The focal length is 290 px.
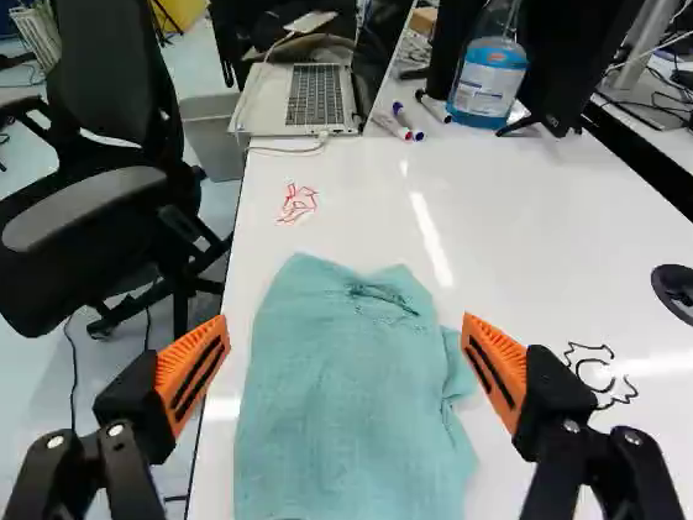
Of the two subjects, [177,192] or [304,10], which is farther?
[304,10]

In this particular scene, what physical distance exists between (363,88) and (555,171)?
1.128 ft

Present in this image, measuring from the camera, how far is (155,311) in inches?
45.25

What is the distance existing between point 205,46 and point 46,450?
405.8 cm

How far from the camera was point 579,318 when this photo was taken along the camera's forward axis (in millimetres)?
292

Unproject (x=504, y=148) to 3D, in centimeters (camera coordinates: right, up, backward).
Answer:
(26.1, 18.4, -48.6)

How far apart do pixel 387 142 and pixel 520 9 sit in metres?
0.26

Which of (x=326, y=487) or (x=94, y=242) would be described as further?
(x=94, y=242)

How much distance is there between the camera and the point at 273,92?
22.84 inches

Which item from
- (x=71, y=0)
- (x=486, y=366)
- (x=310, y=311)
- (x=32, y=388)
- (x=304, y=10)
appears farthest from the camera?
(x=32, y=388)

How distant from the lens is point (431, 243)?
0.35 m

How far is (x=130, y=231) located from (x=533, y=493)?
2.464ft

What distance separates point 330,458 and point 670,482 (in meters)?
0.17

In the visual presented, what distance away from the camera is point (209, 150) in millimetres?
1507

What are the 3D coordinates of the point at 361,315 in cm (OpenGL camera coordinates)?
(1.3, -4.9, -25.8)

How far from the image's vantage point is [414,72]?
0.66 m

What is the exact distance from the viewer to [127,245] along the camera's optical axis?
0.64m

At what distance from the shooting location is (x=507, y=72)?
1.491 feet

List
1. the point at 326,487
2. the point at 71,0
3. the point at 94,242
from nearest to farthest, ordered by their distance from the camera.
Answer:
the point at 326,487, the point at 71,0, the point at 94,242

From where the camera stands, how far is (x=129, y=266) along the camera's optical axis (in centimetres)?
66.1

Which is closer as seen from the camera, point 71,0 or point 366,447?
point 366,447

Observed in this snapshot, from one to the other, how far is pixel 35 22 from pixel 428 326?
182.63 inches

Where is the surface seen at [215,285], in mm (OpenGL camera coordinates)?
(-471, -94, -1060)
